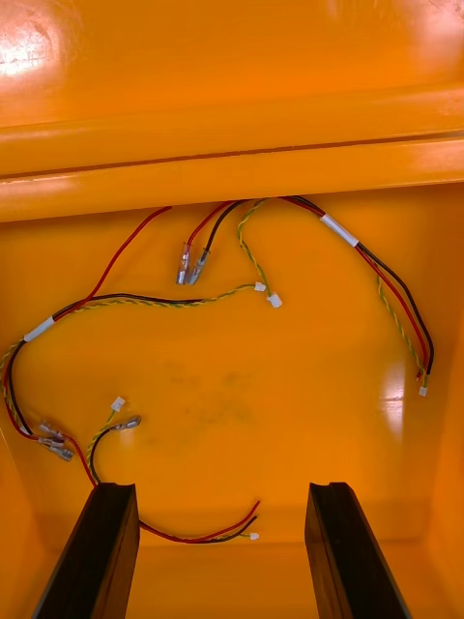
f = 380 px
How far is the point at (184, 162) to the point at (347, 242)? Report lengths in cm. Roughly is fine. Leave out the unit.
11
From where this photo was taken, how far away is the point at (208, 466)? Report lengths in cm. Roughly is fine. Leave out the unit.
27
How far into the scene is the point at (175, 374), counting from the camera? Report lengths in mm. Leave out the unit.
240
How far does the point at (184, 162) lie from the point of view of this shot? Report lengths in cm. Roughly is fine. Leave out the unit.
13
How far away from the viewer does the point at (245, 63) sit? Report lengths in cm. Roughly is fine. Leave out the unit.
17
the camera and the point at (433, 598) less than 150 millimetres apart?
no
